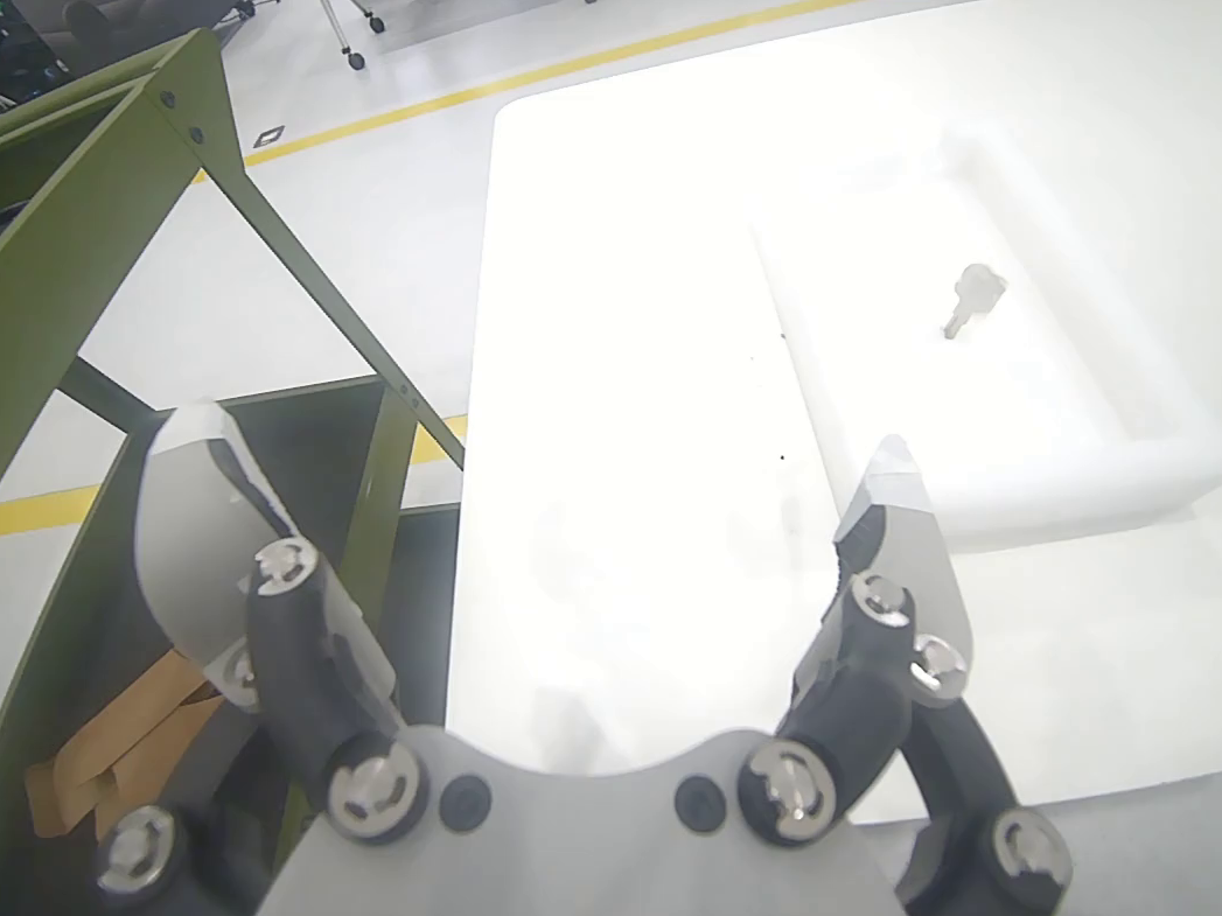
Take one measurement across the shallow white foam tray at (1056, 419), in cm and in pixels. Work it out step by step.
Actual size ≈ 17.2 cm
Edges: (804, 398), (1127, 300)
Apparent size = sqrt((1127 - 804)^2 + (398 - 300)^2) = 338 px
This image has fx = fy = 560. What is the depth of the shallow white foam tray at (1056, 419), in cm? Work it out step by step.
Depth = focal length * actual size / apparent size = 560 * 17.2 / 338 = 28.5 cm
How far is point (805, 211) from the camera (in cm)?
39.3
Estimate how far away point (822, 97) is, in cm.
46.0
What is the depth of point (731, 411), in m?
0.327
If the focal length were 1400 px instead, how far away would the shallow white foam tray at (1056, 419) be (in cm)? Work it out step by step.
Depth = focal length * actual size / apparent size = 1400 * 17.2 / 338 = 71.2 cm
